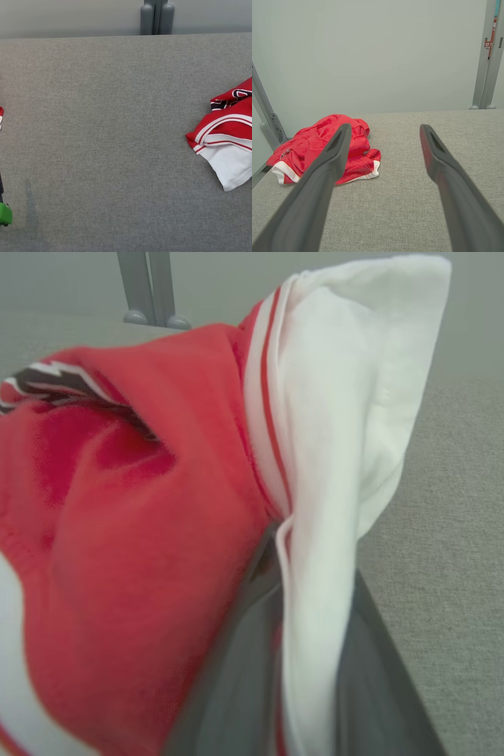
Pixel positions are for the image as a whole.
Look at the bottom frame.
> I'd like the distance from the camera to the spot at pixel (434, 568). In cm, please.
Approximately 16.6 cm
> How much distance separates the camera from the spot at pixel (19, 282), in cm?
Approximately 55.1 cm
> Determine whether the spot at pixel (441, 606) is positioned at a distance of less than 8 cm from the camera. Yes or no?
No
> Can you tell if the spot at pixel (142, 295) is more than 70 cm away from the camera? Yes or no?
No
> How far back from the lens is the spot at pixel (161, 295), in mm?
Approximately 544 mm
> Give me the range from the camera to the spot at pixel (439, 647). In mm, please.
Approximately 143 mm
